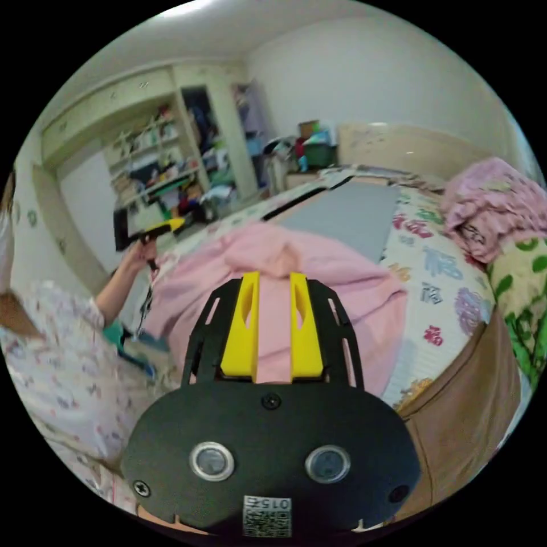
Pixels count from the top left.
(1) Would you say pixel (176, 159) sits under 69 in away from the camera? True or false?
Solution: false
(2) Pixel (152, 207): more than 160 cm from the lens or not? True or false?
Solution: true
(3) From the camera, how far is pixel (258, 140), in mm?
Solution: roughly 3065 mm
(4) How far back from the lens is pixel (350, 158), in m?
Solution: roughly 2.109 m
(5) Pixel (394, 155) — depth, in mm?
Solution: roughly 1601 mm
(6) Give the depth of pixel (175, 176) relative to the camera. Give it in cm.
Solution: roughly 236.7 cm
